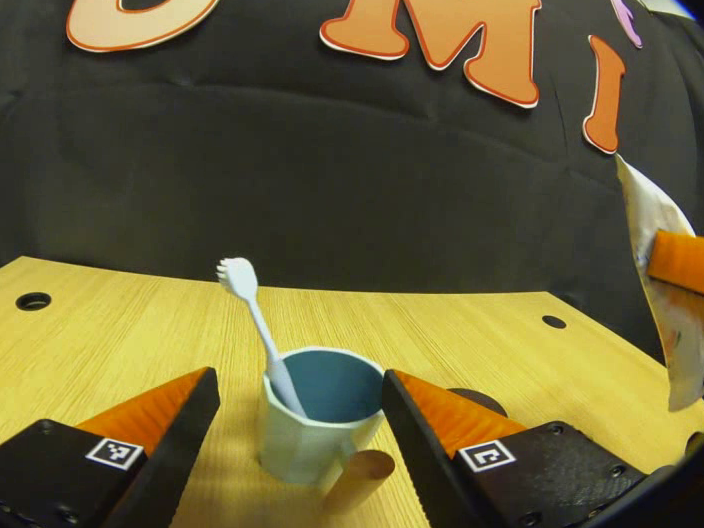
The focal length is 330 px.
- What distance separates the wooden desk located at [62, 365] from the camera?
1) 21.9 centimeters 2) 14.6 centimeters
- 1) 21.9 centimeters
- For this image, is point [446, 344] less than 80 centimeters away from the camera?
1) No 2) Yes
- 2) Yes
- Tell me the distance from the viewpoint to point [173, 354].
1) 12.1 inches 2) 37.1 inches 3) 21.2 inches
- 1) 12.1 inches
